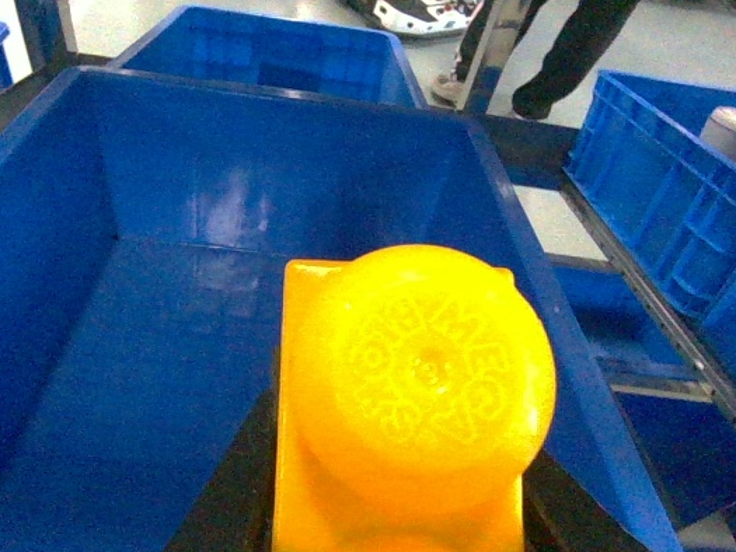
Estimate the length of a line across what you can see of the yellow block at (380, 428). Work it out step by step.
Actual size ~ 3.2 cm
Endpoints: (277, 423), (546, 436)
Size in the image = sqrt((546 - 277)**2 + (436 - 423)**2) = 269 px
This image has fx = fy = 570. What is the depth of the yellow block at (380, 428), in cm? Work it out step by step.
Distance = focal length * actual size / size in the image = 570 * 3.2 / 269 = 6.8 cm
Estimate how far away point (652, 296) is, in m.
0.697
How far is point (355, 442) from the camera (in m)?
0.063
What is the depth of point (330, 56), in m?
0.857
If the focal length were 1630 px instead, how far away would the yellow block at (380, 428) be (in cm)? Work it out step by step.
Distance = focal length * actual size / size in the image = 1630 * 3.2 / 269 = 19.4 cm
